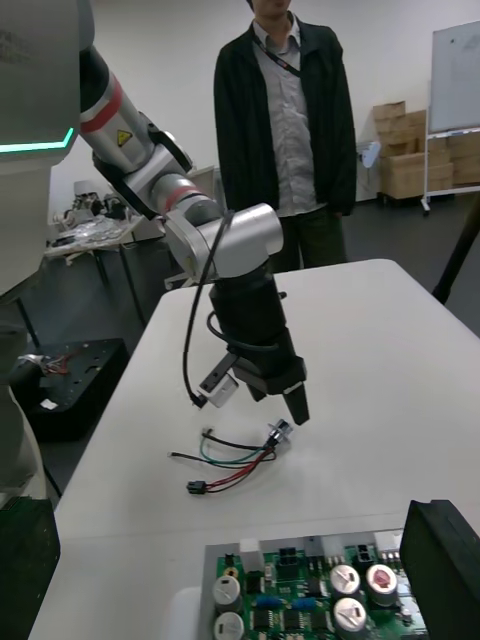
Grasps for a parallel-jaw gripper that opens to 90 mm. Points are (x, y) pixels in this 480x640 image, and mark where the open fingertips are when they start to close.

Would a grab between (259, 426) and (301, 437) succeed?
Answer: Yes

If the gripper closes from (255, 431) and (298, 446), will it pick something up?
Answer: Yes

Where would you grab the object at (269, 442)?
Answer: [[257, 433], [296, 444]]

